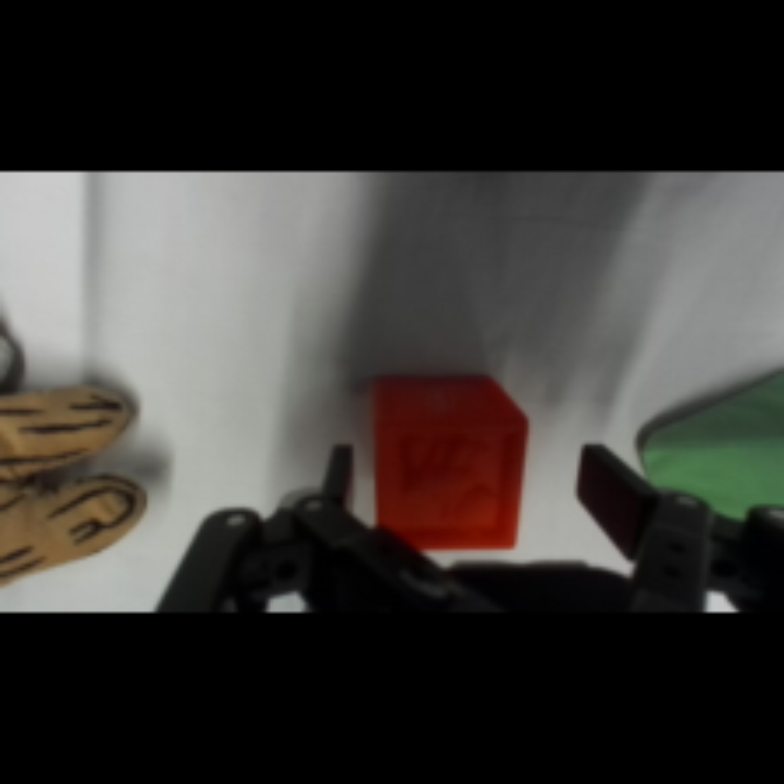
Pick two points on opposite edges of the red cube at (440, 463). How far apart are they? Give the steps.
Actual size ~ 5.5 cm
Opposite edges: (376, 463), (523, 463)
Size in pixels = 523 - 376 = 147 px
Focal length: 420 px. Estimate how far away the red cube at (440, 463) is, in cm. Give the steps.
Distance = focal length * actual size / size in pixels = 420 * 5.5 / 147 = 15.7 cm
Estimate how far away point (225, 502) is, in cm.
22.2
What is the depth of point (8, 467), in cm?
16.4
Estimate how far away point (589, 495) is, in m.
0.14
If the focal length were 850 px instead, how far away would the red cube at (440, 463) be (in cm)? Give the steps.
Distance = focal length * actual size / size in pixels = 850 * 5.5 / 147 = 31.8 cm
